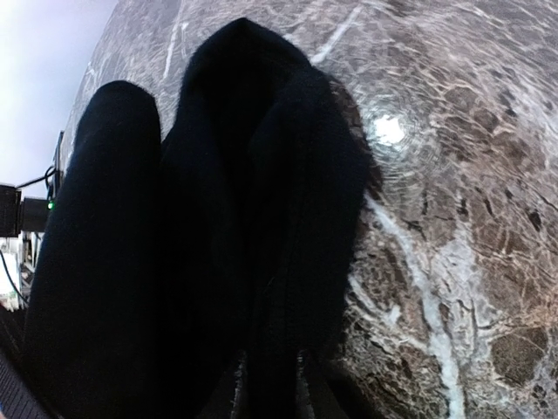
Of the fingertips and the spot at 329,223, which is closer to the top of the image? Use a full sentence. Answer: The spot at 329,223 is nearer the top of the image than the fingertips.
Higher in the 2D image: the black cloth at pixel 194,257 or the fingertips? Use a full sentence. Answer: The black cloth at pixel 194,257 is higher in the 2D image.
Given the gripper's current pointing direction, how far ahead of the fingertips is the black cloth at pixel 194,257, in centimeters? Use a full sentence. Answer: In the pointing direction, the distance still to close between the jaws and the black cloth at pixel 194,257 is 2.0 centimeters.
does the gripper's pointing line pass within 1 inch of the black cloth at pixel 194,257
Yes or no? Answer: no
